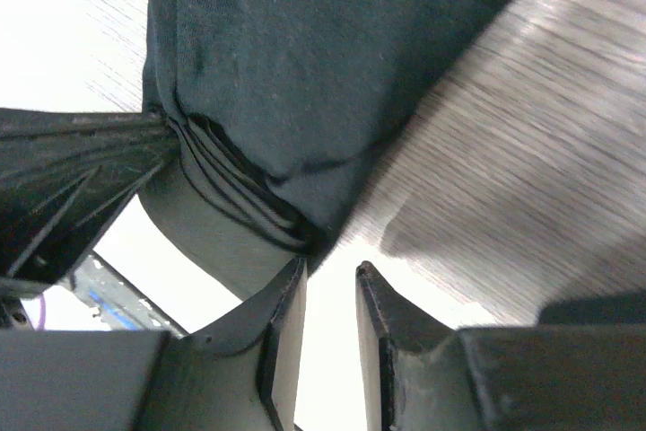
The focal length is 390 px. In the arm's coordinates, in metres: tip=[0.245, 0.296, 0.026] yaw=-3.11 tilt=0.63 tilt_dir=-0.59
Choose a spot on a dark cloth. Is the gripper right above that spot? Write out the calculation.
Dark cloth: pixel (286, 81)
Where the gripper would land: (347, 248)
Error right in the image ≈ -0.012 m
Error up in the image ≈ 0.067 m
Image right, in the arm's axes = (cos(yaw), sin(yaw)) = (cos(-3.11), sin(-3.11)) = (-1.000, -0.032)
Image up, in the arm's axes = (-sin(yaw), cos(yaw)) = (0.032, -1.000)
Move = error right × image right + error up × image up = -0.012 × (-1.000, -0.032) + 0.067 × (0.032, -1.000) = (0.014, -0.067) m
New position = tip + move = (0.245, 0.296) + (0.014, -0.067) = (0.259, 0.229) m
Length of the move = √(0.014² + (-0.067)²) = 0.068 m
Lined up (within 0.02 m)? 0.068 ≥ 0.02, so no
